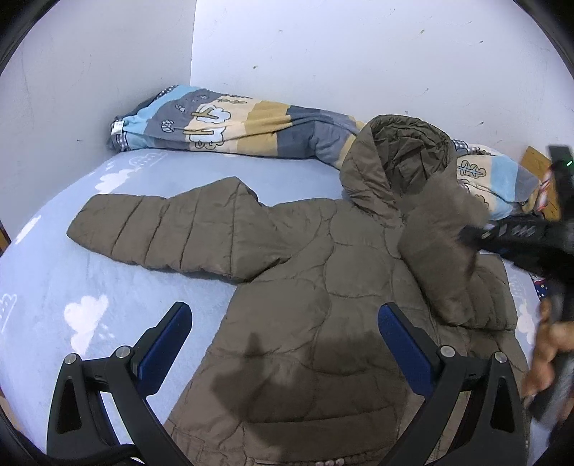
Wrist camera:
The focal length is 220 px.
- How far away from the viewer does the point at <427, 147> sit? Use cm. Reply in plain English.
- 40.7 centimetres or so.
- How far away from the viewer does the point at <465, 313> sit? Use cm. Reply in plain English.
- 20.4 centimetres or so.
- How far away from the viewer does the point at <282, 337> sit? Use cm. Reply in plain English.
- 20.4 centimetres or so.
